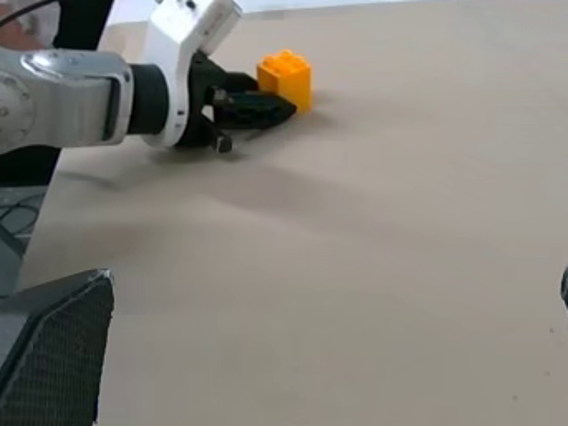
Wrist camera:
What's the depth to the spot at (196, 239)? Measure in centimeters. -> 38 centimeters
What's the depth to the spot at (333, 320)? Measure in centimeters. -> 32 centimeters
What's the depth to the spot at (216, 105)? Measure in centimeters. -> 48 centimeters
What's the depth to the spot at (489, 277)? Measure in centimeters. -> 35 centimeters
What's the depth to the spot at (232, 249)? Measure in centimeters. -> 38 centimeters
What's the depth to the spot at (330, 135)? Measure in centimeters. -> 49 centimeters
